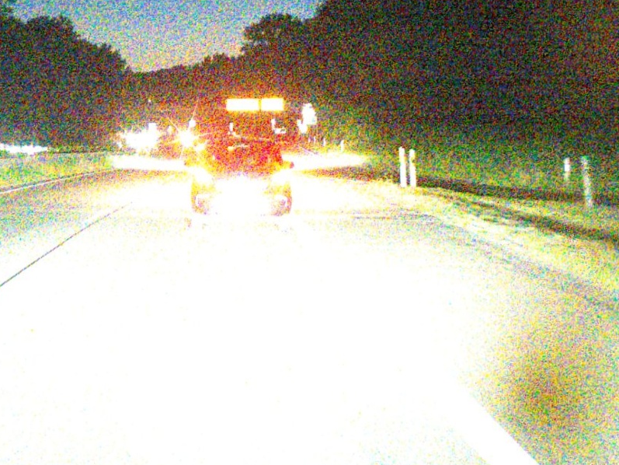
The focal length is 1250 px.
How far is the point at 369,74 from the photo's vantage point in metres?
69.8

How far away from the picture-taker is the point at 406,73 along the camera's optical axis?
6171cm

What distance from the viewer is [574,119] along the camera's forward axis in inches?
1848

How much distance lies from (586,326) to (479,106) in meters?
46.0

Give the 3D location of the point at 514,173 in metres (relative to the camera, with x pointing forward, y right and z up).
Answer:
(45.64, 7.34, 2.03)

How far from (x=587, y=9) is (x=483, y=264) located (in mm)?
30303

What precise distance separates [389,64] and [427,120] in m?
3.30

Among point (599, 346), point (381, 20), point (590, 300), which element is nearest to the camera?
point (599, 346)

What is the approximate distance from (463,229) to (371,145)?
55.3m

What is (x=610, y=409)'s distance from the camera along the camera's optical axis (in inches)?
296

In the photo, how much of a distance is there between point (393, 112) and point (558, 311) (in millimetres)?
63682

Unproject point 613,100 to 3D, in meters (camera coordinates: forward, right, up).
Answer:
(43.96, 10.45, 4.37)

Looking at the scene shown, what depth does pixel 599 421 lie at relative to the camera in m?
7.25

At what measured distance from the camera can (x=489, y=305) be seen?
12.0 meters

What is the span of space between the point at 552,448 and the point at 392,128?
230 feet

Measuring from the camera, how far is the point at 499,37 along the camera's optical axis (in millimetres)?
49848

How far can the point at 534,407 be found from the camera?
7.56 m

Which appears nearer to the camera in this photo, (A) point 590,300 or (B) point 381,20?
(A) point 590,300

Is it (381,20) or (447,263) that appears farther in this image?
(381,20)

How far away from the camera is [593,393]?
25.9ft

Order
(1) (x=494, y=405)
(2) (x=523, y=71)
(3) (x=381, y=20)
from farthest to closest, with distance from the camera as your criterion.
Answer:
(3) (x=381, y=20) → (2) (x=523, y=71) → (1) (x=494, y=405)

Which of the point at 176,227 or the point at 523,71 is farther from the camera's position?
the point at 523,71

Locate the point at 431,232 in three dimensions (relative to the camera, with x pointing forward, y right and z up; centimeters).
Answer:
(2103, 200, 2)
